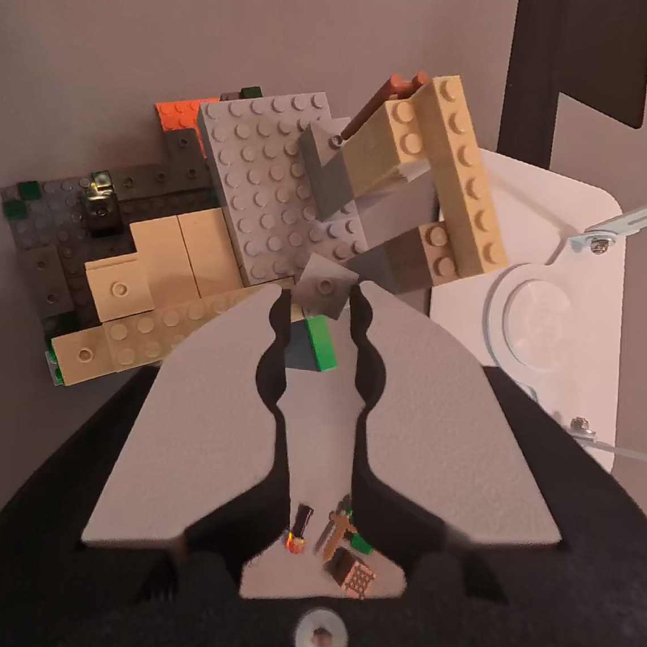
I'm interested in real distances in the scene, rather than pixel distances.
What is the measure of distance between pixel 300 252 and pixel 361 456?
102 millimetres

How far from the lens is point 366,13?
0.949 feet

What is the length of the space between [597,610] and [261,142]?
15.5cm

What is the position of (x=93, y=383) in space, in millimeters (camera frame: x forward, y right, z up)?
(225, -114, -29)

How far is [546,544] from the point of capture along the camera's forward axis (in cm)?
6.3

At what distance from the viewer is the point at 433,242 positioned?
114 millimetres

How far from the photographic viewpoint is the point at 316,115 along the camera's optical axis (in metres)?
0.169

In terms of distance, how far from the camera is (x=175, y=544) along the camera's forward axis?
63 millimetres

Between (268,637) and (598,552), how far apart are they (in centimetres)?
4.5

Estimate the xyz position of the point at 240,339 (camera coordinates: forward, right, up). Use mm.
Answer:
(103, -19, -3)

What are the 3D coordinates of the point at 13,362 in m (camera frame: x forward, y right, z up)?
(0.213, -0.146, -0.018)

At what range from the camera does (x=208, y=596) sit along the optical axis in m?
0.056

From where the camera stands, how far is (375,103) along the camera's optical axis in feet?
0.398

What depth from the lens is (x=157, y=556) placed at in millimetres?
62

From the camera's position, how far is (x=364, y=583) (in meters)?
0.254

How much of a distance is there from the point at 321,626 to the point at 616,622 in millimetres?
36
